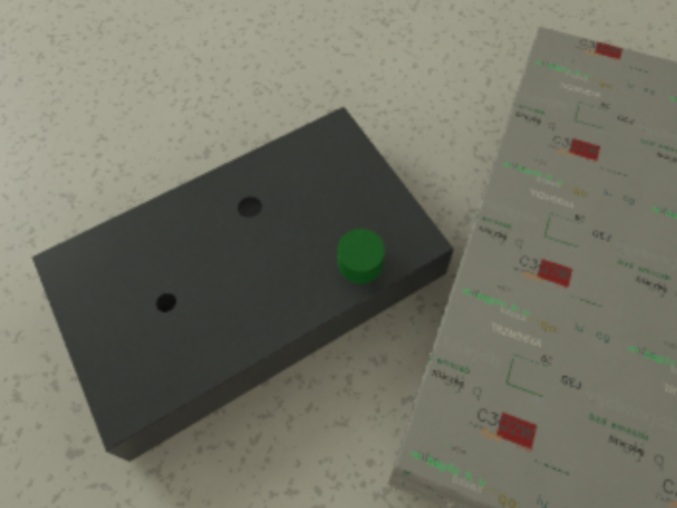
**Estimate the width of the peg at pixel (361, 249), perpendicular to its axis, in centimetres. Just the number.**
2.1

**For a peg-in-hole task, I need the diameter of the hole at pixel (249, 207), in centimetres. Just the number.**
1.2

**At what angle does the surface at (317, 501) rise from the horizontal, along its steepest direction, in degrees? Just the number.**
0

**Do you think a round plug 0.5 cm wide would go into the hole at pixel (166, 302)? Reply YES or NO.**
YES

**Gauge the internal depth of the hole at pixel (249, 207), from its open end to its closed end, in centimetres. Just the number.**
0.5

